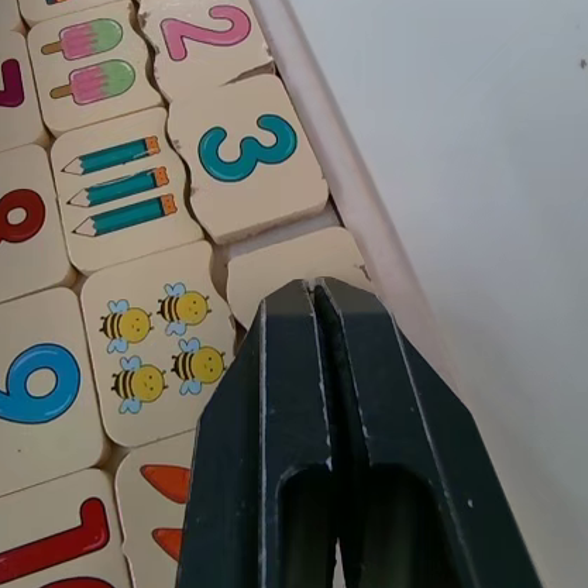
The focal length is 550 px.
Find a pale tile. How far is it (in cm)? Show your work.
Location: (292, 260)
Opposite edges: (228, 291), (358, 254)
Apparent span = sqrt((358 - 228)**2 + (291 - 254)**2) = 135 px
Physical span ~ 2.7 cm
Distance from the camera = focal length * physical span / apparent span = 550 * 2.7 / 135 = 11.0 cm
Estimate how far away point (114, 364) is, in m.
0.103
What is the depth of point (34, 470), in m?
0.096
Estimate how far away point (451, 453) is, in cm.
6.1
